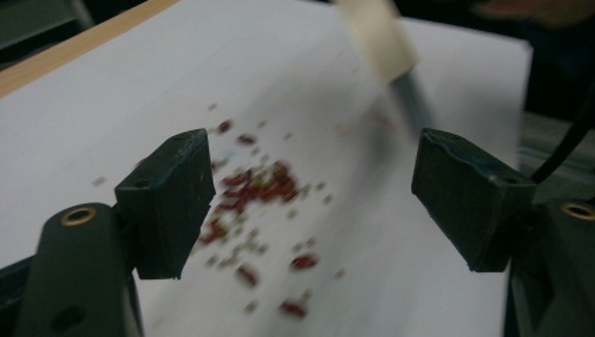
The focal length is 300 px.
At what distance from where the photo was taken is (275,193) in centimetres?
23.9

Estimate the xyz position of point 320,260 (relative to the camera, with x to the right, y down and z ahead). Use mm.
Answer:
(17, 62, 205)

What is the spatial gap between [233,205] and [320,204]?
6.6cm

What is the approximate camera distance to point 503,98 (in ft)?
1.04

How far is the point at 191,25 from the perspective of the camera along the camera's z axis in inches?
16.99

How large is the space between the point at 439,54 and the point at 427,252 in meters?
0.28

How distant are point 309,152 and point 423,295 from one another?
0.14m

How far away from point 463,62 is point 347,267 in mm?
304

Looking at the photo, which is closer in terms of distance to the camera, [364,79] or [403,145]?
[403,145]

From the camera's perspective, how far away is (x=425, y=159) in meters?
0.10

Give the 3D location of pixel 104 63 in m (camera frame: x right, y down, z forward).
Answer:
(-0.234, -0.127, 0.368)

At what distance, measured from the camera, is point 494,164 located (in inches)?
3.18

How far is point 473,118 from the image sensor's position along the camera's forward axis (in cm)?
29.7

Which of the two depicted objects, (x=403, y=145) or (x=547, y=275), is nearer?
(x=547, y=275)

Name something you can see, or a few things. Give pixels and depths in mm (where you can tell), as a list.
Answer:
- beans (256, 193): 239 mm
- brush (382, 42)

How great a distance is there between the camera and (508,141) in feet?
0.91

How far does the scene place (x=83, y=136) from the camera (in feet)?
0.94
